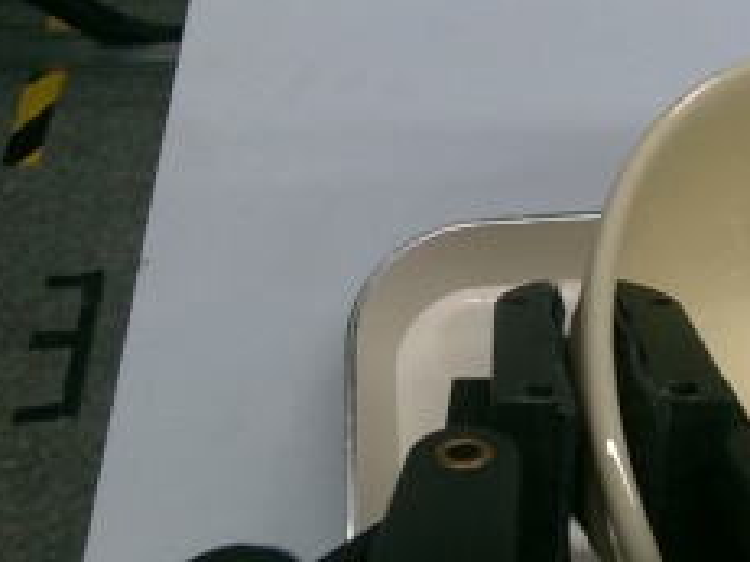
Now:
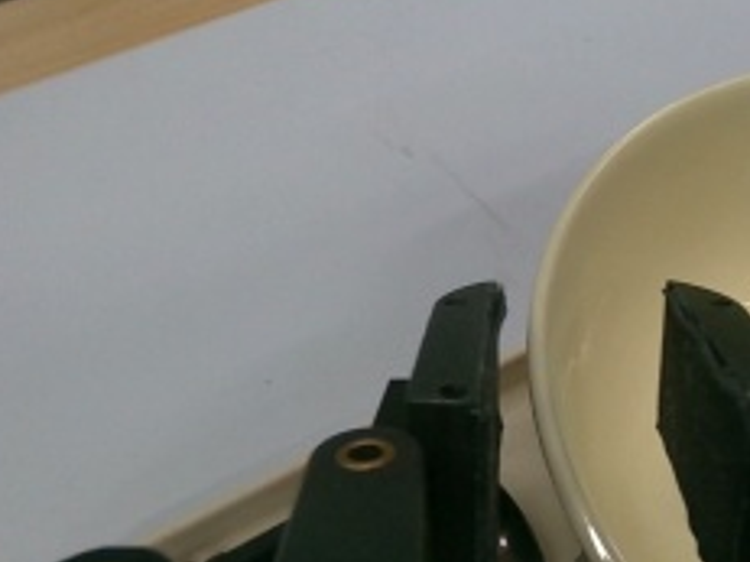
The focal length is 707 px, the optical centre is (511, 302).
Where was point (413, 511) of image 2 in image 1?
on the gripper
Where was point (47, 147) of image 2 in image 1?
out of view
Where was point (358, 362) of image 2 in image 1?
out of view
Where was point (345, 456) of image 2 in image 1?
on the gripper
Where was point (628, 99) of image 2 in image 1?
out of view
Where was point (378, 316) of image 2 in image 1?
out of view
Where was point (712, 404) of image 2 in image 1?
on the gripper
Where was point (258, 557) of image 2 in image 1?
on the gripper
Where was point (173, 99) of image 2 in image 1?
out of view
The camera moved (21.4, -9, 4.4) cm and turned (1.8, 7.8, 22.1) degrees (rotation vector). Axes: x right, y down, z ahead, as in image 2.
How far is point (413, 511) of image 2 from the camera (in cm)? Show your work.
Match in image 1: it moves with the camera, so can't triangulate
Depth ≈ 6.2 cm
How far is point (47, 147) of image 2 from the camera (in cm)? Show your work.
Match in image 1: out of view, so can't triangulate
Depth ≈ 22.2 cm
